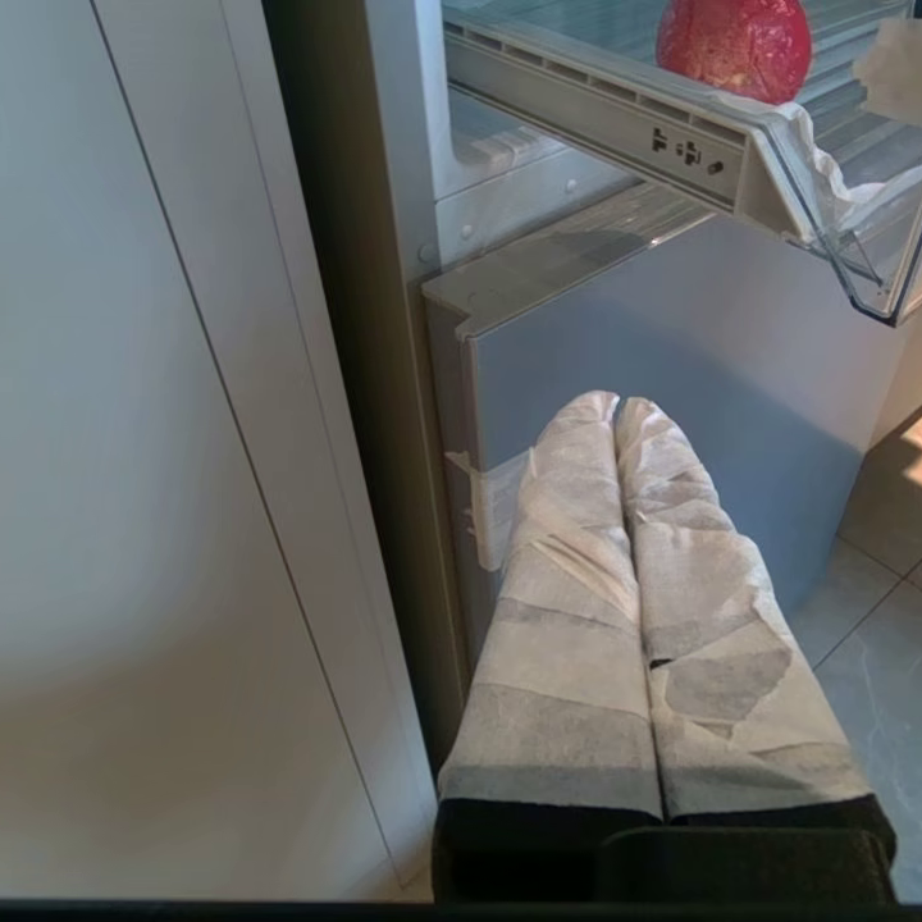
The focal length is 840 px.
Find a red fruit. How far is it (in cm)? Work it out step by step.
Position in the image: (735, 48)
Edges: (656, 52), (812, 52)
Apparent size = 812 − 656 = 156 px
Physical size ≈ 7.8 cm
Distance from the camera = focal length × physical size ÷ apparent size = 840 × 7.8 ÷ 156 = 42.0 cm
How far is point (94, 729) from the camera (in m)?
0.472
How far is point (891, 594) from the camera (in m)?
1.259
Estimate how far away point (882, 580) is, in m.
1.278
